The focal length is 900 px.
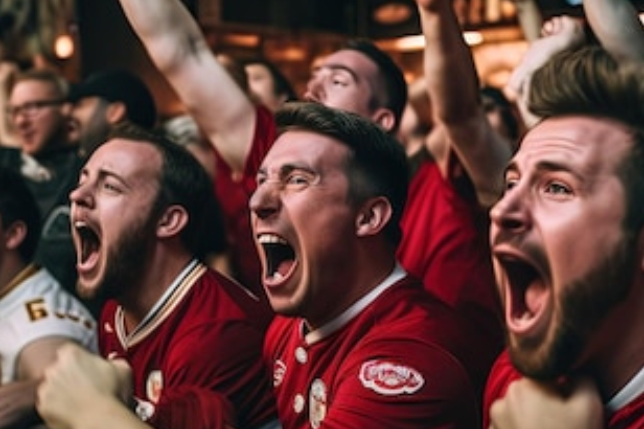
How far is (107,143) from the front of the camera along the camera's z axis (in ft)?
7.12

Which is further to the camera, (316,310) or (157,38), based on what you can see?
(157,38)

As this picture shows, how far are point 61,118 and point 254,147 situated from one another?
1.44 m

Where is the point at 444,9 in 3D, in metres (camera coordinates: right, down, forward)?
(0.24, -0.41, 1.78)

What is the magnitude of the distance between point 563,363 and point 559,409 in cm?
6

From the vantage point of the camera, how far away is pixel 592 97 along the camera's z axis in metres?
1.21

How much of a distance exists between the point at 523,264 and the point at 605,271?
119 mm

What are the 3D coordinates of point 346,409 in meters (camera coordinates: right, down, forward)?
(0.04, 0.30, 1.40)

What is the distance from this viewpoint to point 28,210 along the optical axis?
8.65 ft

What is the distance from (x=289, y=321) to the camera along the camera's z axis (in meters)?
1.97

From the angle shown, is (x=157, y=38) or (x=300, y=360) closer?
(x=300, y=360)

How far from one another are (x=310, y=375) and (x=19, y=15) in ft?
16.8

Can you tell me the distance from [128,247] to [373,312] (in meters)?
0.67

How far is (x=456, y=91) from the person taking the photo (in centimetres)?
198

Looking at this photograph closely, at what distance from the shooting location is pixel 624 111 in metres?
1.19

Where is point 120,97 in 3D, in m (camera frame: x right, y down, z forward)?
(-0.79, -0.46, 3.57)

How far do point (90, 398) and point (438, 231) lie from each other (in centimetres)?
133

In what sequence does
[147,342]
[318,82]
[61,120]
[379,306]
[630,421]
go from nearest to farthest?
[630,421], [379,306], [147,342], [318,82], [61,120]

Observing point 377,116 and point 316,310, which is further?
point 377,116

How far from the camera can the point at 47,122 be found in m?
3.55

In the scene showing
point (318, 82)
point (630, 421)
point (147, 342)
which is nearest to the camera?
point (630, 421)

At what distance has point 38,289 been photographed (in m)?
2.53

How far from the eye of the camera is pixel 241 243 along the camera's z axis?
3094mm
